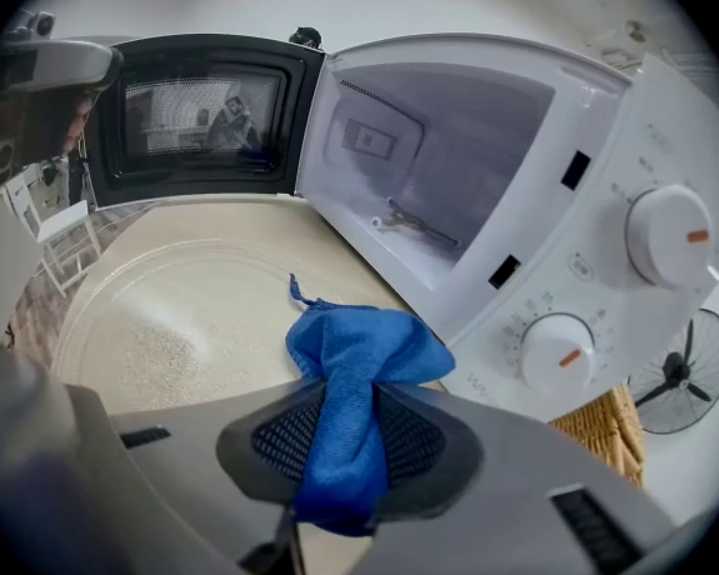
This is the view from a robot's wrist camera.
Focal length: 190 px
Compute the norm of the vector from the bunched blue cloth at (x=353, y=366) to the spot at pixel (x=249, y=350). 0.077 m
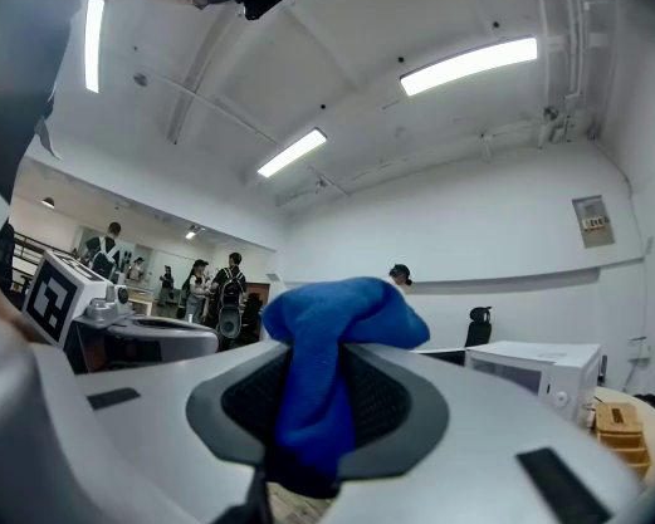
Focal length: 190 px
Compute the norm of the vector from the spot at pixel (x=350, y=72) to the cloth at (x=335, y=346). 2.432 m
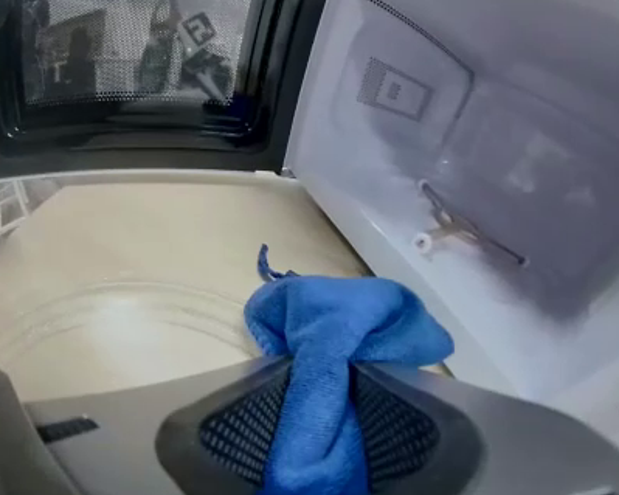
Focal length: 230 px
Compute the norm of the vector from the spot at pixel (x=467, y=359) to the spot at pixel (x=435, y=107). 0.345 m
